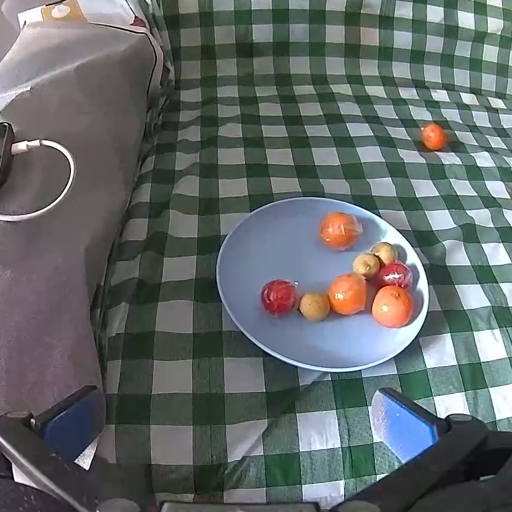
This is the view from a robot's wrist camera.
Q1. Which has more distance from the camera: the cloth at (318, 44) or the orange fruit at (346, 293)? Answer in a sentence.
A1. Seen from the camera, of the orange fruit at (346, 293) and the cloth at (318, 44) the further one is the cloth.

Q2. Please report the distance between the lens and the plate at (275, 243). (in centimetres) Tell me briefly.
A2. The depth of the plate at (275, 243) is 39.4 centimetres.

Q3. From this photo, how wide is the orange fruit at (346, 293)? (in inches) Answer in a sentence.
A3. The width across the orange fruit at (346, 293) works out to 1.3 inches.

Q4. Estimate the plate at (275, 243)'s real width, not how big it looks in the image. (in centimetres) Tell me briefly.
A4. The plate at (275, 243) measures 19.2 centimetres across.

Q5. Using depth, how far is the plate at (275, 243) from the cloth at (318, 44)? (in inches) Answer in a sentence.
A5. distance from the plate at (275, 243) to the cloth at (318, 44) is roughly 16.0 inches

